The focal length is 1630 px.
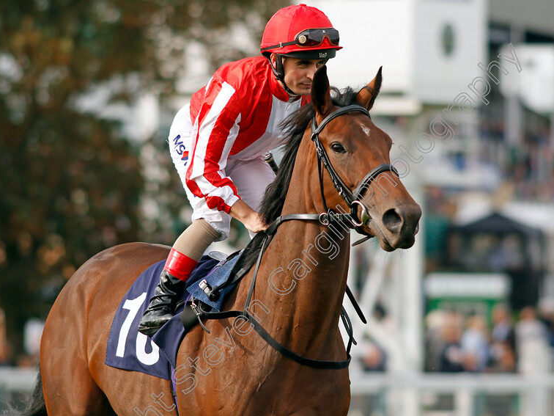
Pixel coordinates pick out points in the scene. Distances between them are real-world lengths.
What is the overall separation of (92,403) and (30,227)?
12.8 meters

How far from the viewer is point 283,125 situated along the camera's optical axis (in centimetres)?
702

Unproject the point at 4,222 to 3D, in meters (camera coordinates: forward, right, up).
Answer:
(22.02, -3.68, -0.20)

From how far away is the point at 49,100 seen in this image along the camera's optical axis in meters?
22.4

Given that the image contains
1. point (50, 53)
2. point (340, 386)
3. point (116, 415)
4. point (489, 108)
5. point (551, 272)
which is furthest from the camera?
point (489, 108)

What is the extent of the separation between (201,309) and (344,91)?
1.17m

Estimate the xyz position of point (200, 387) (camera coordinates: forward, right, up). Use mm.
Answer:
(6919, -324, -757)

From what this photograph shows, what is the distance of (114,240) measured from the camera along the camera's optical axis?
22504mm

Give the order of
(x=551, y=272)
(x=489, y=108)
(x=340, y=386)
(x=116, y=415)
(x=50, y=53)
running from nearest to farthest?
1. (x=340, y=386)
2. (x=116, y=415)
3. (x=50, y=53)
4. (x=551, y=272)
5. (x=489, y=108)

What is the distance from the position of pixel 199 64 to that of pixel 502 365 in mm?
6517

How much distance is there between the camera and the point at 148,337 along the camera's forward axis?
25.9 feet

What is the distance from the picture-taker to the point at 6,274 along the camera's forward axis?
71.8 feet

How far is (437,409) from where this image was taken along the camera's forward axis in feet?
55.5

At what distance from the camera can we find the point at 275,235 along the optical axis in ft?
22.4

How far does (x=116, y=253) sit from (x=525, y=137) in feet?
135

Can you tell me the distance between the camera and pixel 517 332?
24.3 metres

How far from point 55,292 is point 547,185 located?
22.8m

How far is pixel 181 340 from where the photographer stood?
7.31m

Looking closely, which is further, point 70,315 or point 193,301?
point 70,315

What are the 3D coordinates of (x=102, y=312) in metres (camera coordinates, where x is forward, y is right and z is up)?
(8.81, -0.94, -0.56)

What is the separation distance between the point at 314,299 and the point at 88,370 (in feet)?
8.75

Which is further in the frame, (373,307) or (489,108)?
(489,108)

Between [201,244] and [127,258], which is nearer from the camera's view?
[201,244]
